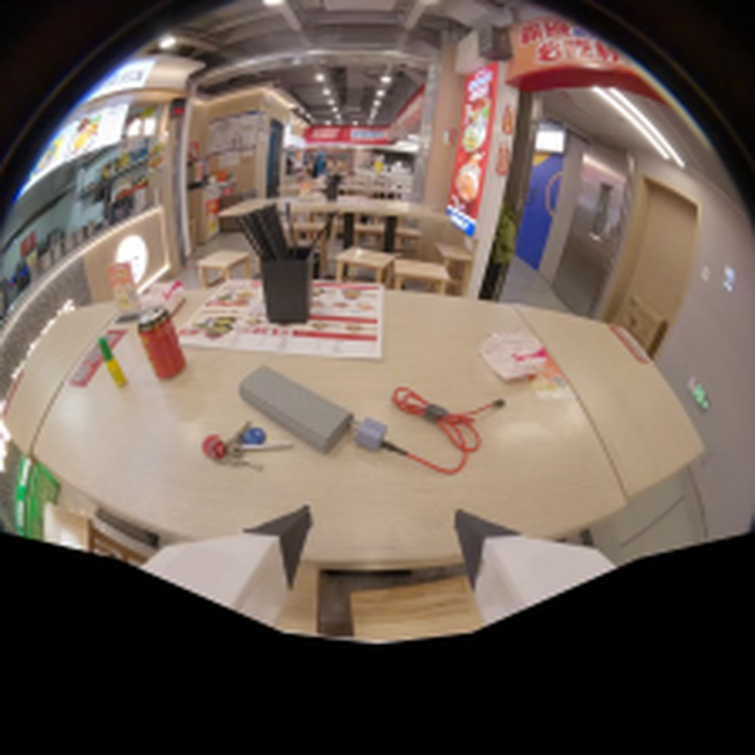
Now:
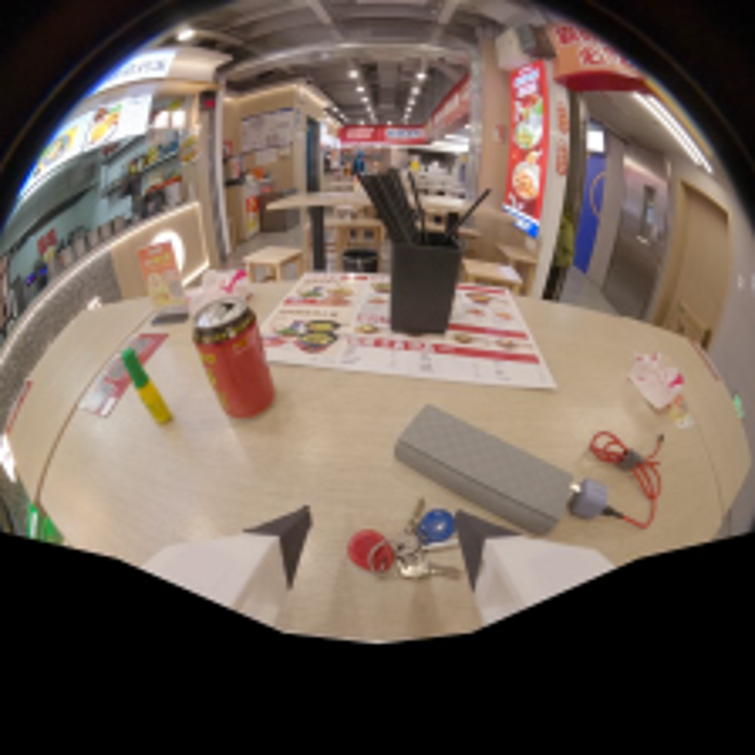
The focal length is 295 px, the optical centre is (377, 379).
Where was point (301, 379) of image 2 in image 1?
[202, 355]
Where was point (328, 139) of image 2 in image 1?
[293, 140]
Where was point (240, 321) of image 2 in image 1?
[160, 319]
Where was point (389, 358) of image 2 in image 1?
[259, 341]
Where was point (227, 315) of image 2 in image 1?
[153, 315]
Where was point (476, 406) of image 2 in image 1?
[307, 370]
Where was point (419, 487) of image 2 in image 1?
[252, 415]
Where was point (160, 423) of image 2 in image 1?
[119, 385]
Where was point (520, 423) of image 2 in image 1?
[337, 381]
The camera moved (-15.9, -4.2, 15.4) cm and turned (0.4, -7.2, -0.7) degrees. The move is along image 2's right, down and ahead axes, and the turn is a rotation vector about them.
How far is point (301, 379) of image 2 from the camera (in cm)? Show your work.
Same point in image 1: (202, 355)
Lens distortion: too large to triangulate
Depth ≈ 33.3 cm
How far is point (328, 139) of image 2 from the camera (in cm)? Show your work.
Same point in image 1: (293, 140)
Lens distortion: too large to triangulate
Depth ≈ 385.2 cm
